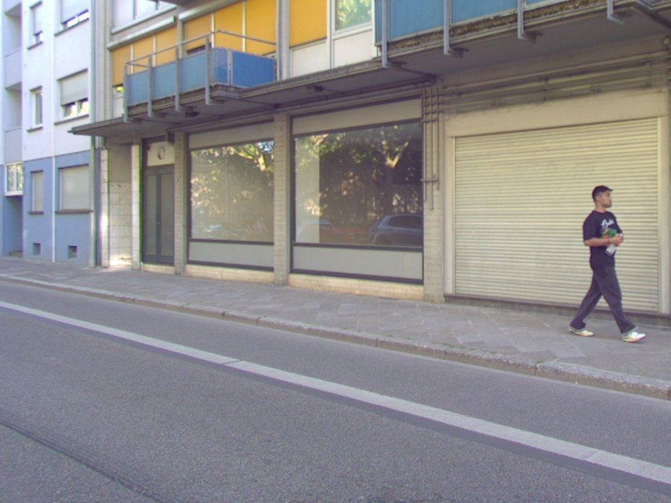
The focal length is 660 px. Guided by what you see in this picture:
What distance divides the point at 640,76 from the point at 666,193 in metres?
1.48

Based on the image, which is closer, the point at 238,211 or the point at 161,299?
the point at 161,299

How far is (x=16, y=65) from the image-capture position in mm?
24949

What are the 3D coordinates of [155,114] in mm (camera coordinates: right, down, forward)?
(-3778, -2850, 14327)

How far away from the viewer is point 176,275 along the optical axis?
16.5m

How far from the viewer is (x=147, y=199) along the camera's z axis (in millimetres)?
17714

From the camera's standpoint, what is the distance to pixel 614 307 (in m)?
7.07

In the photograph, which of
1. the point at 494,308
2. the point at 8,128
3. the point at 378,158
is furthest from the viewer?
the point at 8,128

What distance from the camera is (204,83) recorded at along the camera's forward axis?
1269 centimetres

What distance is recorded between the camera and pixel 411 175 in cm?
2165

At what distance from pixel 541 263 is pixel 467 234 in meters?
1.34

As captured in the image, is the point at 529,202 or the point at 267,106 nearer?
the point at 529,202

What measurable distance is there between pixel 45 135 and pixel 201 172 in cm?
893

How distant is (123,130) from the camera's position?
56.1ft

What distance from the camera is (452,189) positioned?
10186 millimetres

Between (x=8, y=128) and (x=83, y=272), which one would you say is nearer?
(x=83, y=272)

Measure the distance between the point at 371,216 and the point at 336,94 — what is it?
8.80 meters

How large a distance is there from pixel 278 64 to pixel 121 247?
878 centimetres

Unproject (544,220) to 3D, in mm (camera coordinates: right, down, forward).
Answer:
(2978, -420, 9043)

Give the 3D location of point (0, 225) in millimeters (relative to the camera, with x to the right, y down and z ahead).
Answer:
(-12437, -1013, 26307)

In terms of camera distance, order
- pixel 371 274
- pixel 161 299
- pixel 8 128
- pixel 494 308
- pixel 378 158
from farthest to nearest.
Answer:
pixel 8 128 > pixel 378 158 > pixel 161 299 > pixel 371 274 > pixel 494 308

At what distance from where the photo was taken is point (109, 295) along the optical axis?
13.9 metres

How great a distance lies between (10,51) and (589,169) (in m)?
24.3
